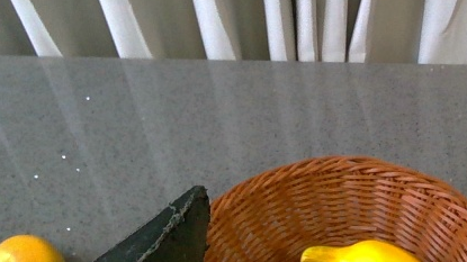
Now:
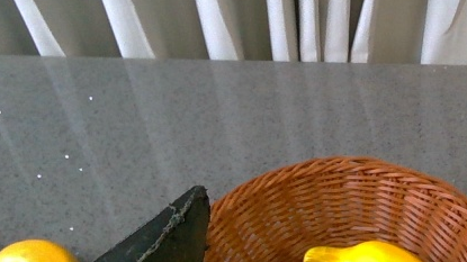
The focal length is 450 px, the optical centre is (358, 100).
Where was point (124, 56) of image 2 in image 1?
[121, 56]
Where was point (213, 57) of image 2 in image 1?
[210, 57]
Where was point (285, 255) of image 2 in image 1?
[282, 255]
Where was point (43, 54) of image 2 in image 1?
[40, 54]
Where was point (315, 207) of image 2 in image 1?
[313, 206]
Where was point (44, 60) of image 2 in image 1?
[41, 60]
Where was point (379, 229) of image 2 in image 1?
[377, 229]
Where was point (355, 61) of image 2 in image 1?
[352, 60]
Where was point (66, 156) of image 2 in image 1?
[63, 157]
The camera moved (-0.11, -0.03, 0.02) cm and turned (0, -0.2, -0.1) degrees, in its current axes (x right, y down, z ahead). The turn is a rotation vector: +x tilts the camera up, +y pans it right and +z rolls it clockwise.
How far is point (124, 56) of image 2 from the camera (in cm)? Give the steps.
Match in image 1: (121, 56)
Lens distortion: small
Corrected for the turn = (121, 56) rotated by (0, 0.2, 0.1) degrees = (123, 56)
Disparity in x = 123 - 124 = -1 px, too small to triangulate
Estimated depth ~ 67.2 cm
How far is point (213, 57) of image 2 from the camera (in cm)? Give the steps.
Match in image 1: (210, 57)
Lens distortion: small
Corrected for the turn = (210, 57) rotated by (0, 0.2, 0.1) degrees = (212, 57)
Disparity in x = 212 - 213 = -1 px, too small to triangulate
Estimated depth ~ 66.0 cm
